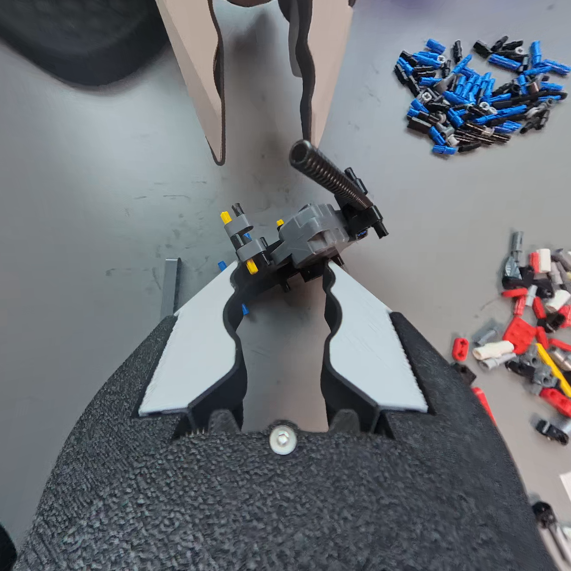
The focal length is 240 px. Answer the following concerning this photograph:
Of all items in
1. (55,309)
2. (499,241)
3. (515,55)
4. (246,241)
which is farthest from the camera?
(515,55)

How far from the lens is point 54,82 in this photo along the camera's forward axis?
181 mm

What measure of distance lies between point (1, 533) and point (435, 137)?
38.2cm

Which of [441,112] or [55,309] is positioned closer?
[55,309]

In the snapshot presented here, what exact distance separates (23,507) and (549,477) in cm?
32.9

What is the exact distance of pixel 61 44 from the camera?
0.164 m

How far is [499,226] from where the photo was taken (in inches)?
7.20

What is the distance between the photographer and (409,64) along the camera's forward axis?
0.648 ft

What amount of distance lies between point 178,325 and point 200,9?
0.132 metres

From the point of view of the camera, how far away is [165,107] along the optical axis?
0.183 meters

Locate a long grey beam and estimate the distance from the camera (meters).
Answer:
(171,284), 0.158 meters

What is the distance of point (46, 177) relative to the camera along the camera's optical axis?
0.557 ft

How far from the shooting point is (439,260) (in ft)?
0.580

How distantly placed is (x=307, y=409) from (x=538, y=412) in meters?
0.159

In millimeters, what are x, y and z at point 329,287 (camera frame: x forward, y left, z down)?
(117, -22, 1)

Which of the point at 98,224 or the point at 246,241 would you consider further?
the point at 98,224

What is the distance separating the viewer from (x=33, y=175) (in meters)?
0.169

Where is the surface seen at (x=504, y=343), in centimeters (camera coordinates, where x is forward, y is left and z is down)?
(16.4, -15.0, 3.9)
